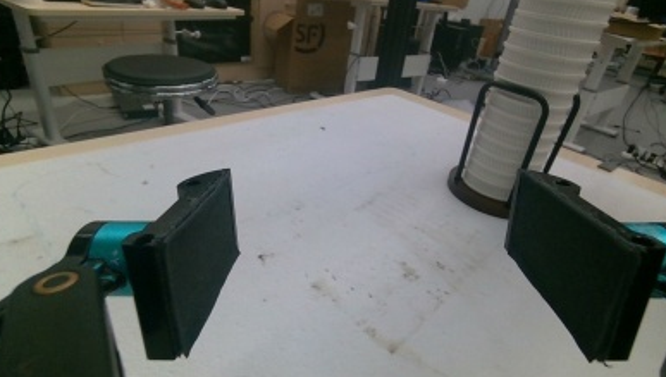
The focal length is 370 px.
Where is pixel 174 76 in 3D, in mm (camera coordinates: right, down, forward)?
(-448, -317, 1061)

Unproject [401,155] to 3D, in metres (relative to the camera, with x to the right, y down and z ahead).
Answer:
(0.091, -0.043, 0.492)

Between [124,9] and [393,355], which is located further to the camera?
[124,9]

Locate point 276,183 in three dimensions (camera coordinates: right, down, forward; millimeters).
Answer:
(-59, -6, 392)

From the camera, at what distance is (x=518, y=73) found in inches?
13.40

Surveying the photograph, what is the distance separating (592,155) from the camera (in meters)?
2.456

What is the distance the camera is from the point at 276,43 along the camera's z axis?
2.815 m

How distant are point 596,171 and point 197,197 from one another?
0.608 m

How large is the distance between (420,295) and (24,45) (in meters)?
1.729

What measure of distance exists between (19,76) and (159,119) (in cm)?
80.9

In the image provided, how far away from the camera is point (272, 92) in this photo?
2726mm

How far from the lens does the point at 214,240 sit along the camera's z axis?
0.088 metres

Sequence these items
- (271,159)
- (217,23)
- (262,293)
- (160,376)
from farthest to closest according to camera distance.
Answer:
(217,23) > (271,159) > (262,293) > (160,376)

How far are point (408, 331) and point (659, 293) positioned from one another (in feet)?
0.640

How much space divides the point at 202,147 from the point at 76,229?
0.175m

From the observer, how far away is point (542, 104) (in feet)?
1.083

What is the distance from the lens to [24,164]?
365 mm

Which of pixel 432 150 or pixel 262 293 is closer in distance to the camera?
pixel 262 293

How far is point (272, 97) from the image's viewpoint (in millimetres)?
2626

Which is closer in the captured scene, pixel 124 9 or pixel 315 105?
pixel 315 105

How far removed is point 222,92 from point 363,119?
221.9cm

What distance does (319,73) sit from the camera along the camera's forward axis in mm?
2766

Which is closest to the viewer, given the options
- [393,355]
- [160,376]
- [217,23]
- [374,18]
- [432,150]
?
[160,376]
